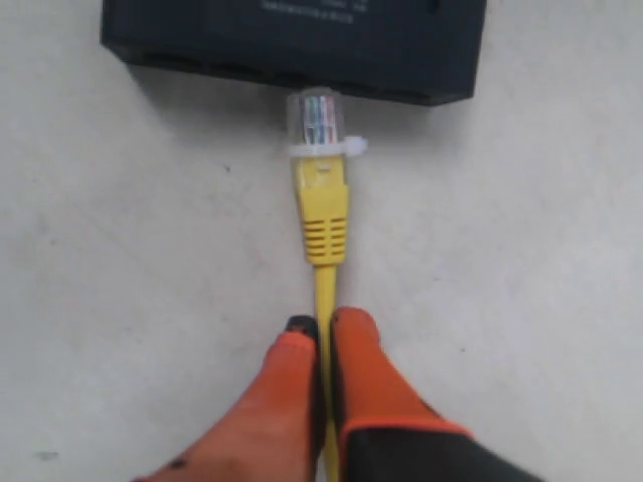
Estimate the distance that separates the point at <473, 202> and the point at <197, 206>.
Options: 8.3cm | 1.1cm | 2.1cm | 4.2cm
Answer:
8.3cm
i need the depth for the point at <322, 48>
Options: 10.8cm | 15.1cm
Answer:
10.8cm
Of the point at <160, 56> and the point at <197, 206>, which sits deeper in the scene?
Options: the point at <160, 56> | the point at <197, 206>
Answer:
the point at <197, 206>
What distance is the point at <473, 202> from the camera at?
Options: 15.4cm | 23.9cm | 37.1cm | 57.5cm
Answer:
15.4cm
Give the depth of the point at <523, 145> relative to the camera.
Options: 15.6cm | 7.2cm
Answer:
15.6cm
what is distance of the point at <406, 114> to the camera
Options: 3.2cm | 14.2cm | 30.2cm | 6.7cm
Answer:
14.2cm
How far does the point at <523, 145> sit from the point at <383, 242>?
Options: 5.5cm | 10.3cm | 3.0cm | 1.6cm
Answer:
5.5cm
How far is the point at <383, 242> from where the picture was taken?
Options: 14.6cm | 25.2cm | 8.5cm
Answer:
14.6cm
